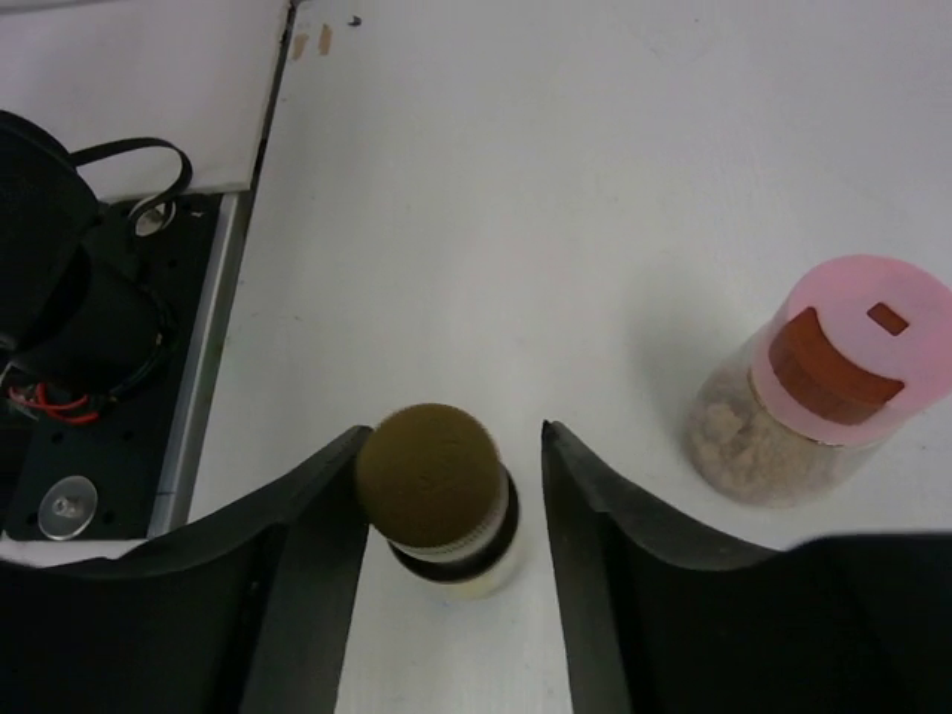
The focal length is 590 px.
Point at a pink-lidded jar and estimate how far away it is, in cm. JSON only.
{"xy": [851, 357], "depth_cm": 15.2}
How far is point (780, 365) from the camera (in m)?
0.164
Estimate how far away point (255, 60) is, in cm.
39.2
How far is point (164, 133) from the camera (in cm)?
37.8
